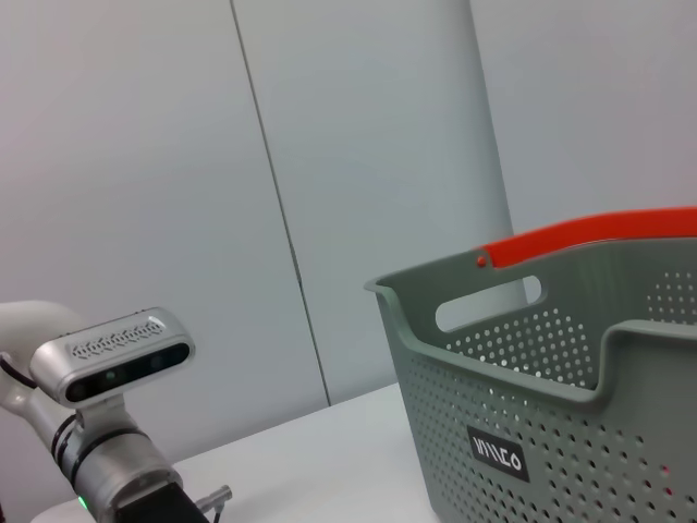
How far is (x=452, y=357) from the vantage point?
0.398 meters

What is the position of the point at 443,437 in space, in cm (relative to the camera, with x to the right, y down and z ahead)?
(6.1, 12.0, 45.4)

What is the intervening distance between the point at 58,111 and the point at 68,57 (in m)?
0.063

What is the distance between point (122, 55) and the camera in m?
0.774

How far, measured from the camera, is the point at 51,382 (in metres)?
0.427

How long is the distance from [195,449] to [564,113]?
2.021ft

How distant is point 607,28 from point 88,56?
1.878ft

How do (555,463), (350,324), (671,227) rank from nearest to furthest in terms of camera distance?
(555,463), (671,227), (350,324)

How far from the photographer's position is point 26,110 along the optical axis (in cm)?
74.7

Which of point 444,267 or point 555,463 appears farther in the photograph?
point 444,267

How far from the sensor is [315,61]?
2.794 ft

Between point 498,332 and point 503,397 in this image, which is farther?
point 498,332

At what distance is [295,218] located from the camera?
86.5 cm

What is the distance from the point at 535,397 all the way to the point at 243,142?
59.4 centimetres

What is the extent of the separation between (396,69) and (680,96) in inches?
14.69

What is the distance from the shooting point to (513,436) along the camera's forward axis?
1.189 feet

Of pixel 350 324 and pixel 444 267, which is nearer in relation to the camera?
pixel 444 267

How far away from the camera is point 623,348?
26.3 cm

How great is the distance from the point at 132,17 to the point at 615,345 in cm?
70.2

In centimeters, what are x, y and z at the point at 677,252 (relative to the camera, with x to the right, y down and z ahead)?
(26.1, -0.9, 54.0)

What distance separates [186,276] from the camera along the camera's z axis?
2.706 ft

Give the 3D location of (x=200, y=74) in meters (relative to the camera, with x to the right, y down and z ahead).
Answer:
(-0.187, -0.229, 0.806)

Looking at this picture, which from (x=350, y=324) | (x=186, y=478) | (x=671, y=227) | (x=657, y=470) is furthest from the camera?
(x=350, y=324)
